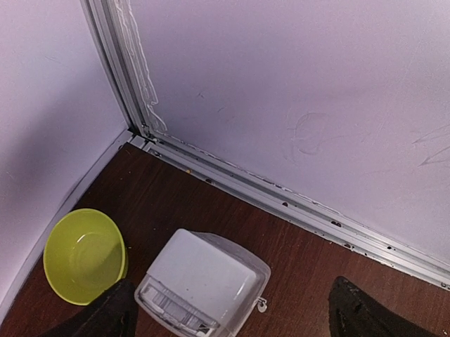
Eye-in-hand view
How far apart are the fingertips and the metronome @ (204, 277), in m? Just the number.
0.018
